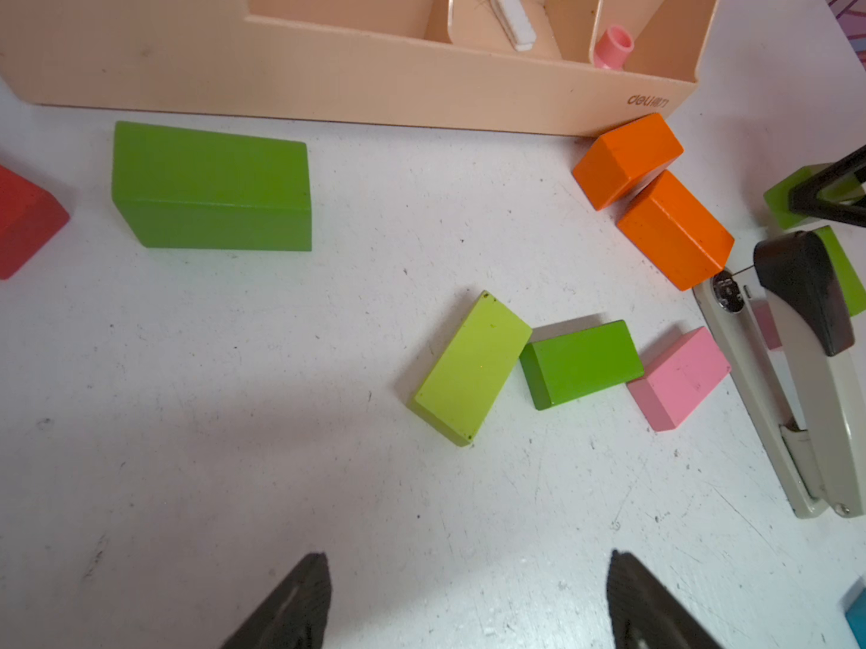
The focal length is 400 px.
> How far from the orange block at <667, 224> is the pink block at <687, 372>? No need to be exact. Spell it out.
eight centimetres
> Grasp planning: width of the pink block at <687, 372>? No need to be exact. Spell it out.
three centimetres
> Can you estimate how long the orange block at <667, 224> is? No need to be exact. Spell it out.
six centimetres
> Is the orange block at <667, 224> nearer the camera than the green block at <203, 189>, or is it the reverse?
the green block
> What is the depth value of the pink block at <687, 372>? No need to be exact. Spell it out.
twenty-one centimetres
